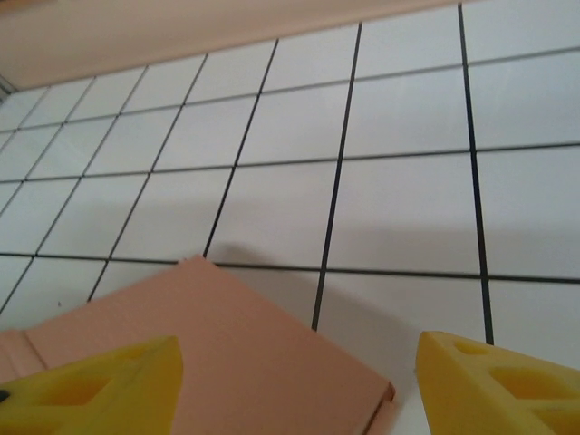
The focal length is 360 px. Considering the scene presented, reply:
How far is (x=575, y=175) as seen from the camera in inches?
9.00

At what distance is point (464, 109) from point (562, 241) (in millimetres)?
128

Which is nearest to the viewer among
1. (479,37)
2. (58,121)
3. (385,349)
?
(385,349)

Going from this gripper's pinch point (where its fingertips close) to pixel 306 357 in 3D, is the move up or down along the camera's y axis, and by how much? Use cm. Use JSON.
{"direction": "down", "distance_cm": 3.0}

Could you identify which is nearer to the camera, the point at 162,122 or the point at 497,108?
the point at 497,108

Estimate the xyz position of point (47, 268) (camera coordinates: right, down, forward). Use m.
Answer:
(-0.232, 0.045, 0.340)

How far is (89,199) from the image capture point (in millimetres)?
378

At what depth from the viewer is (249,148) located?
1.119 feet

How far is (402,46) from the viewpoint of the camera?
35.1cm

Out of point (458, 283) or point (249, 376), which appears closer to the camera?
point (249, 376)

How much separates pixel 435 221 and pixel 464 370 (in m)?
0.187

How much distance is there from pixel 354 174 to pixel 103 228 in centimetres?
24.4

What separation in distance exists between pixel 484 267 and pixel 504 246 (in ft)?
0.062

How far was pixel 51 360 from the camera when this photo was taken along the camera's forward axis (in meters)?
0.170

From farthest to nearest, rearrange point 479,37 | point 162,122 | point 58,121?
1. point 58,121
2. point 162,122
3. point 479,37

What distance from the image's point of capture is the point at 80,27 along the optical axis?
1.698ft

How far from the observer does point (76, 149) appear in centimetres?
44.1

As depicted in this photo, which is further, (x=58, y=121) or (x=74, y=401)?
(x=58, y=121)

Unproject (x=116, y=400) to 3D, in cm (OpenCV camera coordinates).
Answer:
(-3.1, 3.2, 6.3)

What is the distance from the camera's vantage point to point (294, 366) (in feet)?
0.544

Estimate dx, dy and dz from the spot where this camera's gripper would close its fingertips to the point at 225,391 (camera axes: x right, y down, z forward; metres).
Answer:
(-0.031, 0.042, 0.066)

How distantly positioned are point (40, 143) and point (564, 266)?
582 millimetres

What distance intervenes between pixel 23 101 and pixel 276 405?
0.663 m

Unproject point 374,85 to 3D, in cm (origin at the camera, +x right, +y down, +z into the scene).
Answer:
(7.9, -12.7, 33.3)

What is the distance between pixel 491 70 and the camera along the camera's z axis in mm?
298

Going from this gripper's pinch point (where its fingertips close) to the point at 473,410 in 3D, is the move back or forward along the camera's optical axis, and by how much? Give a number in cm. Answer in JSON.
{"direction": "back", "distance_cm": 2.7}

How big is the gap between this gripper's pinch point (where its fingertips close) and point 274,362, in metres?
0.082
